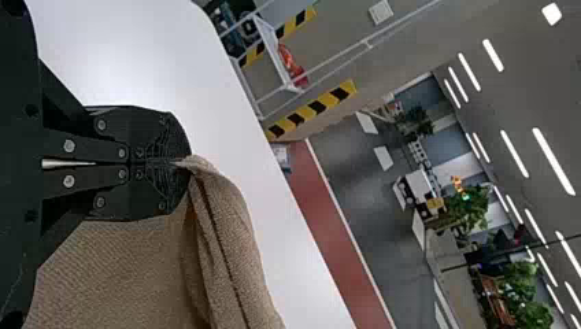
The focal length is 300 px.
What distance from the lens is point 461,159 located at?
42.984 ft

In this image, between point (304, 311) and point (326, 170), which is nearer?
point (304, 311)

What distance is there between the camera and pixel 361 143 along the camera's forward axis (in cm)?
573.5

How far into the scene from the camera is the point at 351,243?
2.988 metres

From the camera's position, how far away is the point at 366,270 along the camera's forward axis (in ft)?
9.787

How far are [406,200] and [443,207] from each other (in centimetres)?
180.8

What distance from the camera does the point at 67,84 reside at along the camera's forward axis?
281 mm

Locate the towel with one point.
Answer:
(226, 240)

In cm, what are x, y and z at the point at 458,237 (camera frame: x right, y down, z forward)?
(495.6, 220.6, 870.9)

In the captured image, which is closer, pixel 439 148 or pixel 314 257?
pixel 314 257

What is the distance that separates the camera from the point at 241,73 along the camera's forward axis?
238.9 centimetres

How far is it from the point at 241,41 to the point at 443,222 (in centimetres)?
761.9

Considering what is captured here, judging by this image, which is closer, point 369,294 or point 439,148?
point 369,294

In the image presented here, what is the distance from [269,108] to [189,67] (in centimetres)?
187.7

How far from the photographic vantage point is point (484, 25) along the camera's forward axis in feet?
6.461

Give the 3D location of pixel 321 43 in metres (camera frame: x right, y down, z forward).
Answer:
(0.221, -0.866, 2.134)

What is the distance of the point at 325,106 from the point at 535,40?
3.475 m

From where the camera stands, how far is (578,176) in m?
4.468
